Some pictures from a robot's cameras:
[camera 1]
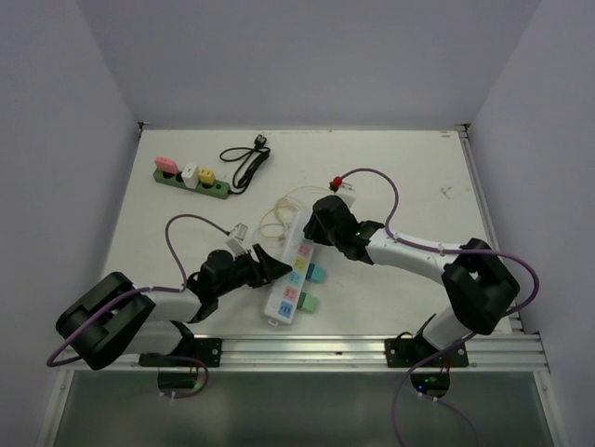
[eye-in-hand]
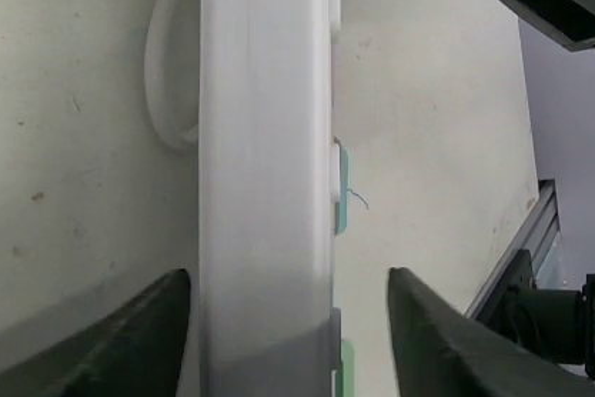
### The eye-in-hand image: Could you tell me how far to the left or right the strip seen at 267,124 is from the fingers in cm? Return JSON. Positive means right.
{"right_cm": -0.4}

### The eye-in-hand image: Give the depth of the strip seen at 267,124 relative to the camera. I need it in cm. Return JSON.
{"value_cm": 12.6}

